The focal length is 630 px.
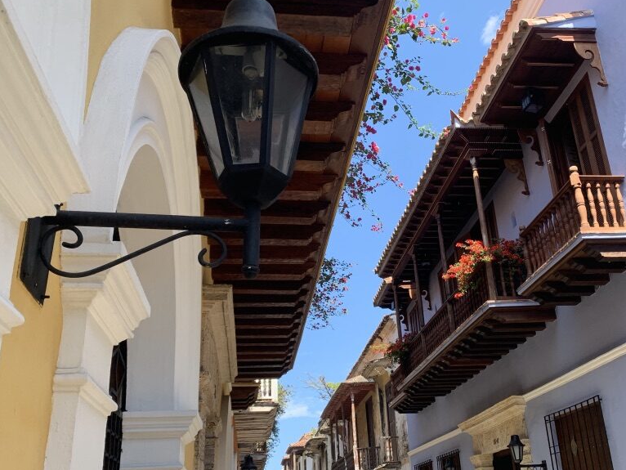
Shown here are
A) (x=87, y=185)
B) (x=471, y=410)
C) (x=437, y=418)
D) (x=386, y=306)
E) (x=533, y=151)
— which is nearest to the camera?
(x=87, y=185)

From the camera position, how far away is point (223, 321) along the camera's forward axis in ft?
18.6

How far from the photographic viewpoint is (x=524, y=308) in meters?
8.85

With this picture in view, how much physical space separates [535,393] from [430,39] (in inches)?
212

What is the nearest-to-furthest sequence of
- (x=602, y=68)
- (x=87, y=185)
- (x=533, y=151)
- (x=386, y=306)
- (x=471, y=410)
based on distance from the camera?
(x=87, y=185)
(x=602, y=68)
(x=533, y=151)
(x=471, y=410)
(x=386, y=306)

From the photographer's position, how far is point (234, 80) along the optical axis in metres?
1.52

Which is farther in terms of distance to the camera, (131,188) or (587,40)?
(587,40)

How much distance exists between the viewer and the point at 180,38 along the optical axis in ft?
11.0

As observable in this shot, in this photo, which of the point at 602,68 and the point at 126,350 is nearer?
the point at 126,350

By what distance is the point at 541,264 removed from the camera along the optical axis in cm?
812

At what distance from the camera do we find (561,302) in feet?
27.3

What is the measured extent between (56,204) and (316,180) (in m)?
3.05

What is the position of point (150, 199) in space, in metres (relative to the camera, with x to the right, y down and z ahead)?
(-0.69, -0.15, 2.77)

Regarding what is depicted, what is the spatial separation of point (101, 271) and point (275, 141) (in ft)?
1.67

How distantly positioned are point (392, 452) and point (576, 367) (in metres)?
12.7

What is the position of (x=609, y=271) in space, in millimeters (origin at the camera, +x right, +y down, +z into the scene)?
(3525, 435, 7313)

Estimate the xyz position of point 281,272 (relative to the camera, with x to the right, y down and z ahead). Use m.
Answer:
(-0.29, 0.35, 5.82)

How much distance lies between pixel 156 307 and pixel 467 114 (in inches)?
394

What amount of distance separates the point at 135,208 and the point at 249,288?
130 inches

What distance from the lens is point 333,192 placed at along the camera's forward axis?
444 centimetres

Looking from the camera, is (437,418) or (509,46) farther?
(437,418)

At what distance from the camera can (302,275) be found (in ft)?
19.2

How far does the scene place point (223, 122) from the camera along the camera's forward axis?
1512mm
